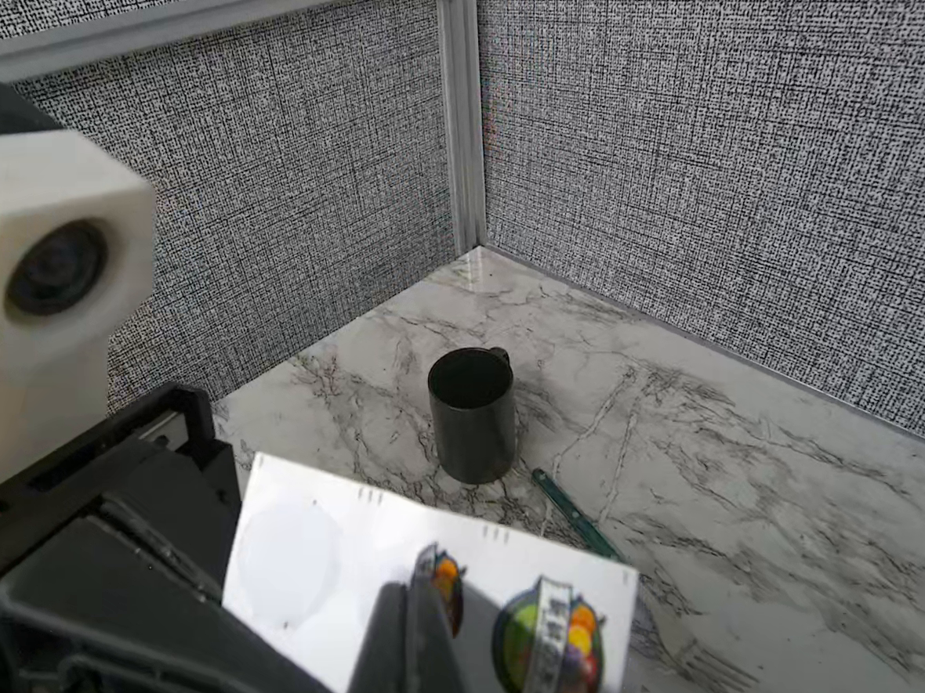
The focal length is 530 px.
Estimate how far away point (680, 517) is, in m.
0.473
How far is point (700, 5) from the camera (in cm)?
53.7
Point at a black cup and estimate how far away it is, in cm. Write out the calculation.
Pixel: (472, 373)
Endpoints: (433, 417), (514, 413)
Span in the image = sqrt((514 - 433)**2 + (417 - 413)**2) = 81 px
Physical span ~ 7.5 cm
Depth = focal length * physical span / span in the image = 530 * 7.5 / 81 = 49.1 cm
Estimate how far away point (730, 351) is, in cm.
65.3
